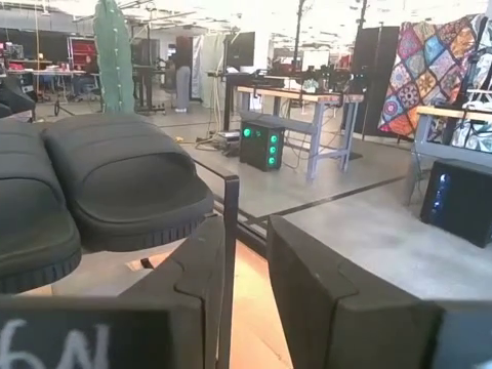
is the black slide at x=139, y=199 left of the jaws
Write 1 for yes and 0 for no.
1
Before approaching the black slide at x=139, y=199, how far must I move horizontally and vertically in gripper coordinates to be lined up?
left 5.3 cm / down 2.0 cm
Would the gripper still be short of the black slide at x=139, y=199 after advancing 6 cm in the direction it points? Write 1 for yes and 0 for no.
1
